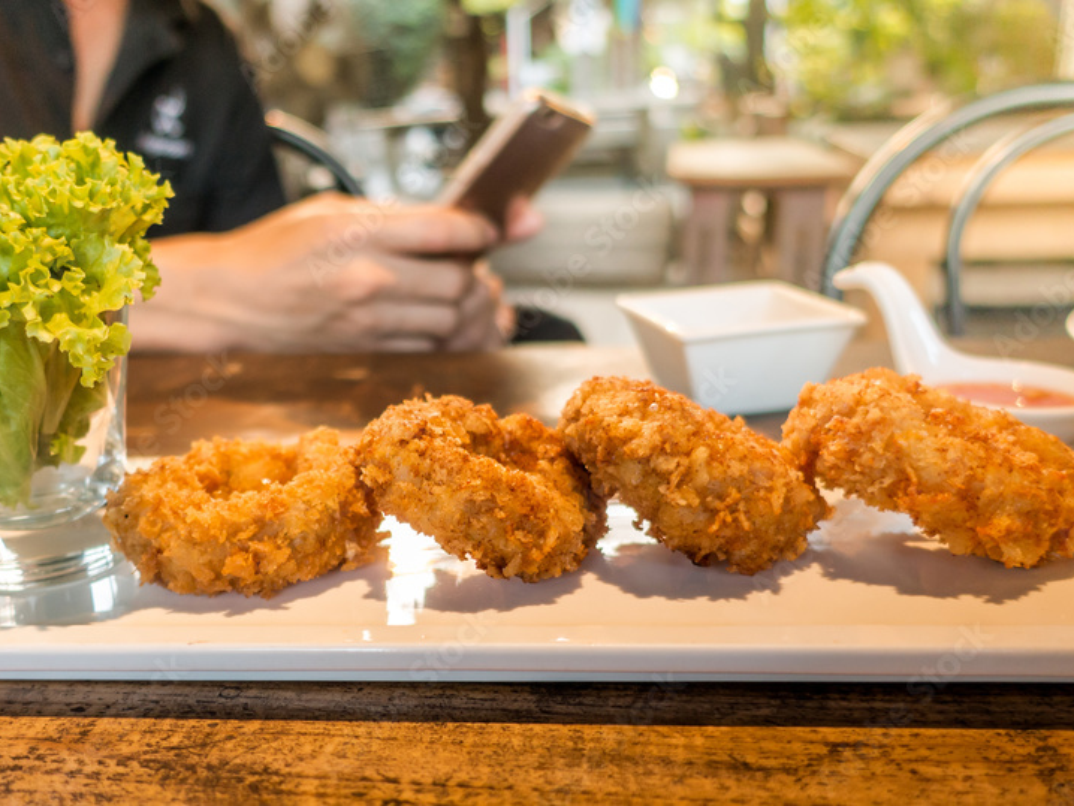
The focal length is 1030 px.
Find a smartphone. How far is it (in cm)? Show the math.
Position in the image: (518, 154)
Edge pixels: (452, 205), (578, 108)
Size in the image = √((578 - 452)² + (205 - 108)²) = 159 px
Physical size ≈ 8.2 cm
Distance = focal length · physical size / size in the image = 1030 · 8.2 / 159 = 53.1 cm
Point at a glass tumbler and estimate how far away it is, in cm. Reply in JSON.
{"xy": [12, 446], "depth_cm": 29.8}
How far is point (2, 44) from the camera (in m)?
0.673
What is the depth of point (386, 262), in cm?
57.4
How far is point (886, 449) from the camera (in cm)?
29.9
